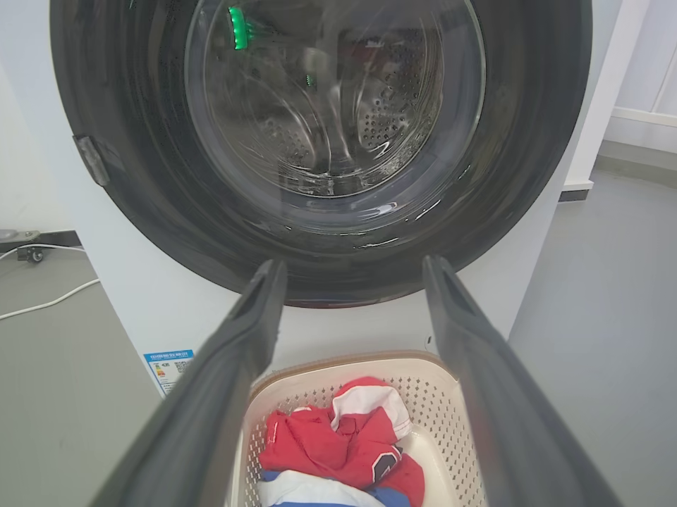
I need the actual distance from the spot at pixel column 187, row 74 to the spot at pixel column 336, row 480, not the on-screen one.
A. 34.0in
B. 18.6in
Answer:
B.
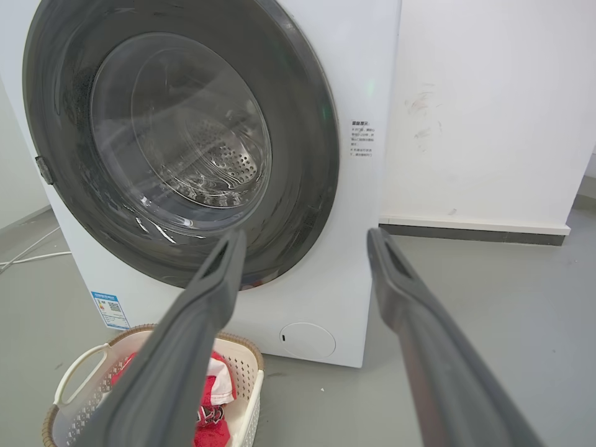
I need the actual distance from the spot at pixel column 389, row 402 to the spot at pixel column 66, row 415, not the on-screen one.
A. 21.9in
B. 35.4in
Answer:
A.
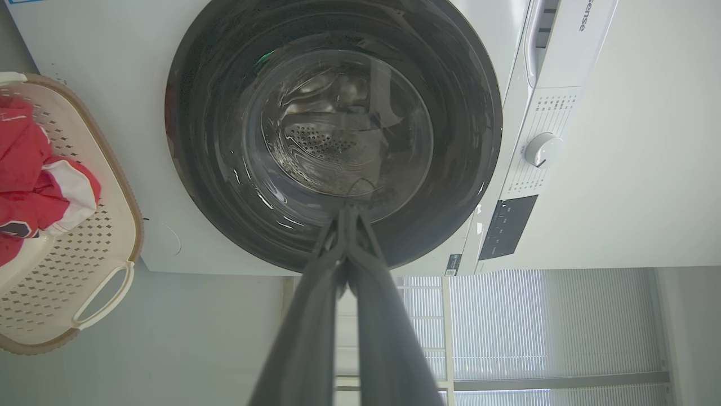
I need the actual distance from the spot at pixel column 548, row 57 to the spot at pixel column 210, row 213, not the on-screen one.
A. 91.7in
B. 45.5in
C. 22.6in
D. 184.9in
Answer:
C.
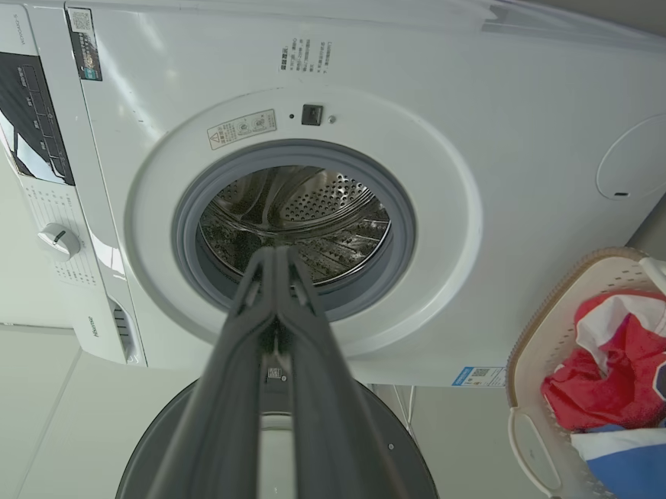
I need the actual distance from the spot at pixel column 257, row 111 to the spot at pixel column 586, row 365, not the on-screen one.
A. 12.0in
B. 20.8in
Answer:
B.
